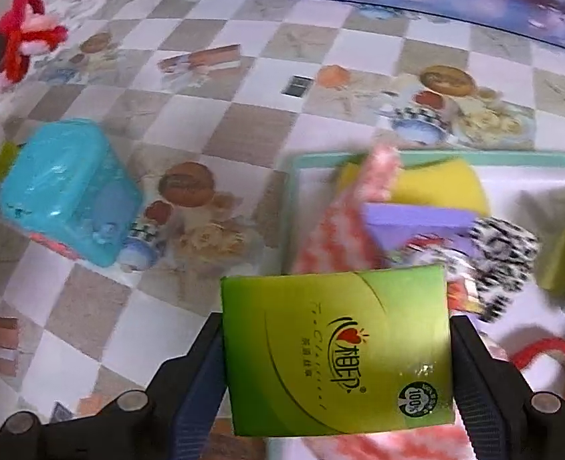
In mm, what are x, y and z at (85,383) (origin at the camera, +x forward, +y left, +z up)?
(259, 145, -111)

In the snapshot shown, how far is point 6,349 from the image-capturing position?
0.924 feet

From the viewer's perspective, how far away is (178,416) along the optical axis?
0.077 metres

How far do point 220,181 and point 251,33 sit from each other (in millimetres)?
191

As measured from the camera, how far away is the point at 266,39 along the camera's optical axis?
1.286 feet

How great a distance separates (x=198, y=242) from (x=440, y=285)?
22.1 centimetres

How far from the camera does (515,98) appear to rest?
0.306m

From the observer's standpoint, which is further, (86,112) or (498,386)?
(86,112)

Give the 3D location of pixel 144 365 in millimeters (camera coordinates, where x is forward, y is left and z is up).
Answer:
(260, 96, -92)

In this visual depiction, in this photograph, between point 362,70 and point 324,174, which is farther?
point 362,70

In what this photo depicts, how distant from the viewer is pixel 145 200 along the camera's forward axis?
324 mm

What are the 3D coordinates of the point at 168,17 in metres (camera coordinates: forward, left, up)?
(0.453, 0.151, 0.261)

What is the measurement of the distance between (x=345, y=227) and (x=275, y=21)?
0.299 metres

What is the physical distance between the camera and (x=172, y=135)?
35.1cm

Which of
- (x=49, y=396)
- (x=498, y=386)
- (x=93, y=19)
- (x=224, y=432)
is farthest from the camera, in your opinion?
(x=93, y=19)

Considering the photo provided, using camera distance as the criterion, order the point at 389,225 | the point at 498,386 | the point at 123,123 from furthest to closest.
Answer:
the point at 123,123 → the point at 389,225 → the point at 498,386

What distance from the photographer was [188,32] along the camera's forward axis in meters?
0.427

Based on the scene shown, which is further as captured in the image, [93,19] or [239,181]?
[93,19]

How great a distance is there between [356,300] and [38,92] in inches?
20.01

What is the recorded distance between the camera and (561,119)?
0.943 ft

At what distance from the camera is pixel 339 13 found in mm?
395

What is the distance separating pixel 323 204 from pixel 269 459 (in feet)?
0.561

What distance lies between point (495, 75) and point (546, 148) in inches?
3.54
